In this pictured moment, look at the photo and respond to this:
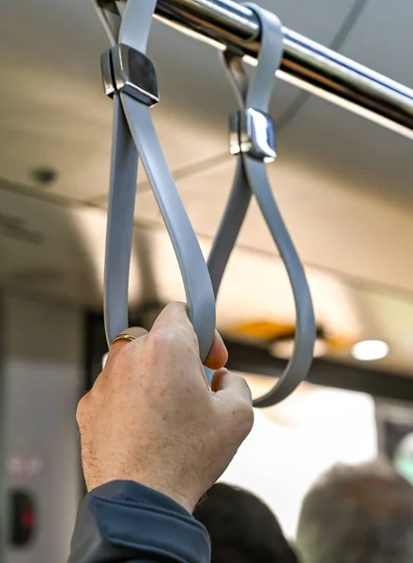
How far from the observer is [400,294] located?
4.87ft

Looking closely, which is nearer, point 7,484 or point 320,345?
point 7,484

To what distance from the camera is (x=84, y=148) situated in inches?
34.5

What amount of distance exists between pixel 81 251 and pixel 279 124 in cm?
37

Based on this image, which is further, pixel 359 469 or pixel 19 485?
pixel 359 469

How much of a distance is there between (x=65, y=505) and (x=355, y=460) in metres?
0.67

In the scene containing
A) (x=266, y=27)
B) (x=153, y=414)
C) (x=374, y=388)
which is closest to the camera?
(x=153, y=414)

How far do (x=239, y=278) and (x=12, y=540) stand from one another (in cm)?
57

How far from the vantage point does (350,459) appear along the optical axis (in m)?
1.52

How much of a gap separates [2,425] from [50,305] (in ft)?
0.68

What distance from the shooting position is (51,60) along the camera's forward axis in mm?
733

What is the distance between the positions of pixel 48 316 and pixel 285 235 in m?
0.65

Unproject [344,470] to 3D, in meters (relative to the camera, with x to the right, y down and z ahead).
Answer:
(0.29, 0.39, 1.49)

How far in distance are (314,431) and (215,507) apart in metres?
0.36

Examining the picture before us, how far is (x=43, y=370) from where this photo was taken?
3.87 ft

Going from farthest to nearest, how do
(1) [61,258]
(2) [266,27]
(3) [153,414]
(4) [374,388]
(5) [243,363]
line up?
(4) [374,388] > (5) [243,363] > (1) [61,258] > (2) [266,27] > (3) [153,414]

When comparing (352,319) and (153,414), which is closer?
(153,414)

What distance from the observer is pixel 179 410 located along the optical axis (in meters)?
0.44

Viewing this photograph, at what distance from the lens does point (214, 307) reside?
0.48 m

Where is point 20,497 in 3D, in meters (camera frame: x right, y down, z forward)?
(-0.29, 0.33, 1.12)

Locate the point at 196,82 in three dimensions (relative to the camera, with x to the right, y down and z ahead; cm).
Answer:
(-1, -22, 81)

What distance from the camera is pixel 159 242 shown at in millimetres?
1136

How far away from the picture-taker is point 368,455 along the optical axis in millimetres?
1565
